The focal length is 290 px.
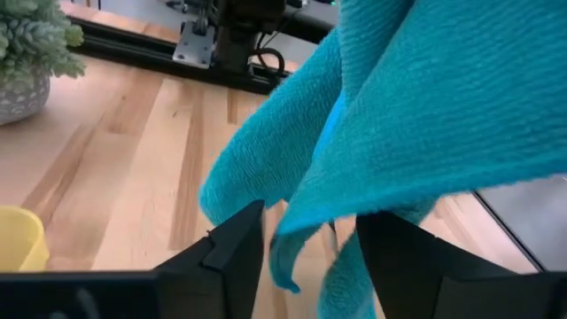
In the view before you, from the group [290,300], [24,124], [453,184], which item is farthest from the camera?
[24,124]

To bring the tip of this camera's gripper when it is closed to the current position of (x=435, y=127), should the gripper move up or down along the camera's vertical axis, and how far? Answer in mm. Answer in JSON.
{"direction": "up", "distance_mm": 27}

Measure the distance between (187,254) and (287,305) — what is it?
0.167m

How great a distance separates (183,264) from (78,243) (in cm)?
18.2

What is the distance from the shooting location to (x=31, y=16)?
0.200 meters

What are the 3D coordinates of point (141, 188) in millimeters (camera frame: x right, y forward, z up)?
(-124, 244, -22)

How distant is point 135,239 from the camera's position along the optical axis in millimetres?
209

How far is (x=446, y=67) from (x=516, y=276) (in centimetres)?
4.1

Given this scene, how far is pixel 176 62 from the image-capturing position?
1.304 feet

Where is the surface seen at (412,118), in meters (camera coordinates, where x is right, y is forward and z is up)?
(0.028, 0.064, 0.010)

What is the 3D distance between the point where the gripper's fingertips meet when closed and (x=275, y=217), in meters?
0.164

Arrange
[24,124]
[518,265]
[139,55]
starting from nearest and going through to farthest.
[24,124] < [518,265] < [139,55]

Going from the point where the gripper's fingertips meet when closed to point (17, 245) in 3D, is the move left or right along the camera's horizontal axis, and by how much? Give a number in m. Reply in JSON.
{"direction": "left", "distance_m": 0.143}

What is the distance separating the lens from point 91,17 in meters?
0.444

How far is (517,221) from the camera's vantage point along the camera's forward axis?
40.4 cm

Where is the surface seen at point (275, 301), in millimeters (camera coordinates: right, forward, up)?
(-7, 207, -101)

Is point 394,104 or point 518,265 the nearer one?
point 394,104

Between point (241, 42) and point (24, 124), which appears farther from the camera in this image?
point (241, 42)

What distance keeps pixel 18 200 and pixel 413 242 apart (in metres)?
0.258

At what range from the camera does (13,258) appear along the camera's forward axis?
14.5 centimetres

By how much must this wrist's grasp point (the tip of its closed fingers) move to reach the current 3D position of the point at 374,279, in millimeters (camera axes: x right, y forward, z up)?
(18, -20, -18)

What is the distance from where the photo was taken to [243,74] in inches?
16.84

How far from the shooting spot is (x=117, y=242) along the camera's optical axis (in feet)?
0.664

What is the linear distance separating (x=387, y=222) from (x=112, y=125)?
298mm

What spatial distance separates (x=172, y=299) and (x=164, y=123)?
31.2 cm

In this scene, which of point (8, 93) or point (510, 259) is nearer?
point (8, 93)

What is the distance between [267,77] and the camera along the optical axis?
471mm
